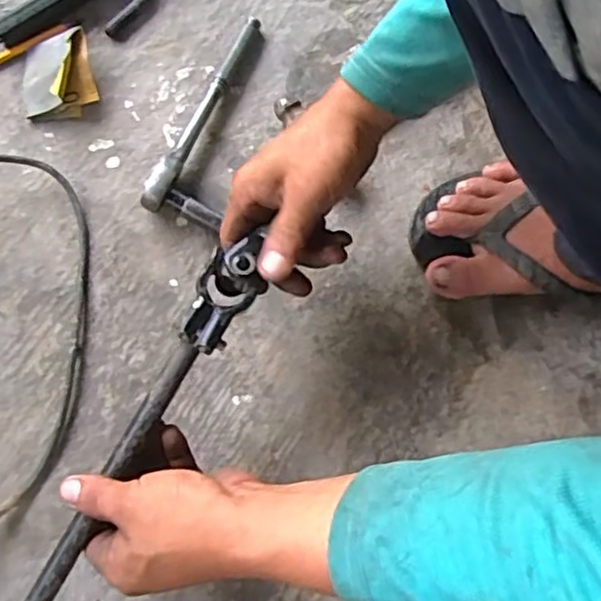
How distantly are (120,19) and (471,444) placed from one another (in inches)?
18.05

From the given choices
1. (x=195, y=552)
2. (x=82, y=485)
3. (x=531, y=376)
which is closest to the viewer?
(x=195, y=552)

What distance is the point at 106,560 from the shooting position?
16.33 inches

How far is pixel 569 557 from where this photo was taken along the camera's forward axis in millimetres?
301

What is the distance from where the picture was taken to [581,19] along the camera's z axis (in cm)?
22.1

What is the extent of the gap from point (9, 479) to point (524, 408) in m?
0.395

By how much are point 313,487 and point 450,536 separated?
0.090 meters

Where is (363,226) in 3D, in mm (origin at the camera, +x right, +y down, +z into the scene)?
(51, -62, 558)

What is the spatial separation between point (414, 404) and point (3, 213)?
0.367 metres

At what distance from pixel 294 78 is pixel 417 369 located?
0.265 metres

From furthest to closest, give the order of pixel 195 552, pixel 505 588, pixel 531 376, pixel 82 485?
pixel 531 376 > pixel 82 485 > pixel 195 552 > pixel 505 588

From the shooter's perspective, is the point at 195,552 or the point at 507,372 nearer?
the point at 195,552

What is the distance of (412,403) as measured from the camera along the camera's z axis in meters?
0.542

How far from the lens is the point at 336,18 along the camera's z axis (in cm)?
59.4

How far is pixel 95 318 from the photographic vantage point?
0.531 meters

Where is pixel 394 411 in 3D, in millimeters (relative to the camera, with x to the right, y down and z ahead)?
(70, 83, 539)

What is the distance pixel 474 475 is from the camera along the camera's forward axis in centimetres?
34.5

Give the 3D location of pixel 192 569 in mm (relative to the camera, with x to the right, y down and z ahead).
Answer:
(-62, 149, 394)

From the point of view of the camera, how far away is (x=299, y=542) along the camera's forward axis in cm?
36.7

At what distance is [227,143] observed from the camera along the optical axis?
1.849 feet

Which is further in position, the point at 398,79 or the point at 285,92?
the point at 285,92

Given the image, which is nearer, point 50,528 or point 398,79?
point 398,79

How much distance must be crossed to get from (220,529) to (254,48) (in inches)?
15.56
